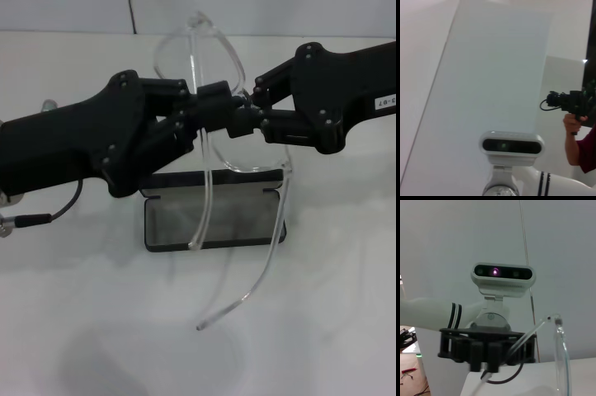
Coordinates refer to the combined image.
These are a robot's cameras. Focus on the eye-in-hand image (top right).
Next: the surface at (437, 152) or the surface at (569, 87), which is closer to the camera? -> The surface at (437, 152)
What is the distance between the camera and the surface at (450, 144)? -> 78.1 cm
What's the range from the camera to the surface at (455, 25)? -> 90.7 cm
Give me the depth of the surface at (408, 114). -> 72.5 cm
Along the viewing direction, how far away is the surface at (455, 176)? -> 75.4 cm
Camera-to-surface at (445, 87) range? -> 83.6 cm
